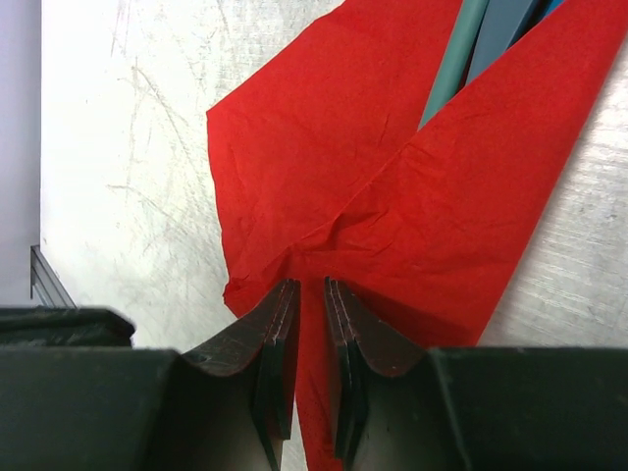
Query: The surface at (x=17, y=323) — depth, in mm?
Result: Depth: 101 mm.
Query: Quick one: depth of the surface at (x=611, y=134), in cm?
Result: It's 9.7 cm away.
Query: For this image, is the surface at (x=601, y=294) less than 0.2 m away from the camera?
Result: Yes.
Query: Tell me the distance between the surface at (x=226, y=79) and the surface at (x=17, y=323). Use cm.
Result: Straight line: 15.8 cm.
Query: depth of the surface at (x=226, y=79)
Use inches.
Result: Roughly 8.3 in from the viewpoint.
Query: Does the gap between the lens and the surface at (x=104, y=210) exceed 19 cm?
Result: Yes.
